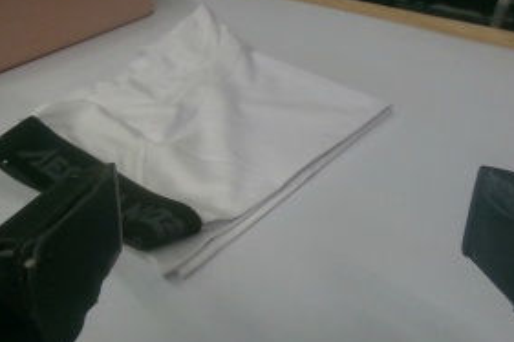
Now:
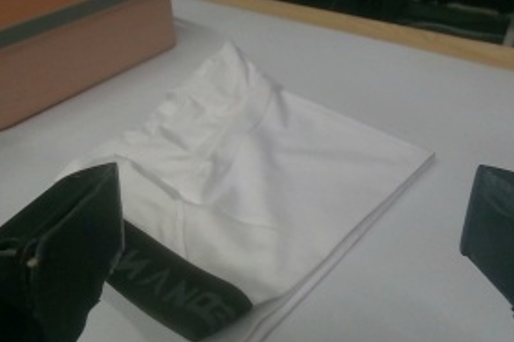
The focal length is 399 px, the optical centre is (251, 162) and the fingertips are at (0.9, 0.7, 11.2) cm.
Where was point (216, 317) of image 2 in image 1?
[165, 226]
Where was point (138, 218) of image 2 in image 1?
[100, 152]
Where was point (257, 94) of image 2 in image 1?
[226, 52]
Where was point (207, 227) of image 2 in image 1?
[167, 161]
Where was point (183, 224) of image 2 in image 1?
[144, 158]
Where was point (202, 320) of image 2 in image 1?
[150, 228]
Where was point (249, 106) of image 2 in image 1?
[218, 63]
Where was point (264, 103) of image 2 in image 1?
[233, 60]
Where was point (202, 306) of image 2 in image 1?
[153, 218]
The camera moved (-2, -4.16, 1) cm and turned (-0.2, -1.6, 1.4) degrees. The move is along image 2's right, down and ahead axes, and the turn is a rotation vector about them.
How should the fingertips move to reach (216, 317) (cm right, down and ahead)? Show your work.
In image 1: (165, 226)
Lens distortion: small
Without the rotation = (165, 226) rotated by (0.2, 1.6, -1.4) degrees = (178, 226)
Parallax in y = 226 - 317 = -91 px
Pixels from centre = 226 - 162 = 64 px
Depth = (focal length * move down - pixels from centre * move ahead) / parallax = (399 * (-4.16) - 64 * 1) / (-91) = (-1659.84 - 64) / (-91) = -1723.84 / (-91) = 18.9 cm
Right of the camera = (x - centre x) * depth / focal length = (216 - 251) * 18.9 / 399 = -1.7 cm
Down from the camera = (y - centre y) * depth / focal length = (317 - 162) * 18.9 / 399 = 7.3 cm
From the fingertips = (right, down, depth) - fingertips = (-1.7, 7.3, 18.9) - (0.9, 0.7, 11.2) = (-2.6, 6.6, 7.7) cm
Would closing now pinch that exact spot? no
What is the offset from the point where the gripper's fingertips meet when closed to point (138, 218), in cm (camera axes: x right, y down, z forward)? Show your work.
In image 1: (100, 152)
Lens distortion: small
Without the rotation = (100, 152) rotated by (0.2, 1.6, -1.4) degrees = (112, 154)
Parallax in y = 154 - 218 = -64 px
Pixels from centre = 154 - 162 = -8 px
Depth = (focal length * move down - pixels from centre * move ahead) / parallax = (399 * (-4.16) - (-8) * 1) / (-64) = (-1659.84 - (-8)) / (-64) = -1651.84 / (-64) = 25.8 cm
Right of the camera = (x - centre x) * depth / focal length = (138 - 251) * 25.8 / 399 = -7.3 cm
Down from the camera = (y - centre y) * depth / focal length = (218 - 162) * 25.8 / 399 = 3.6 cm
From the fingertips = (right, down, depth) - fingertips = (-7.3, 3.6, 25.8) - (0.9, 0.7, 11.2) = (-8.2, 2.9, 14.6) cm
Would closing now pinch that exact spot? no
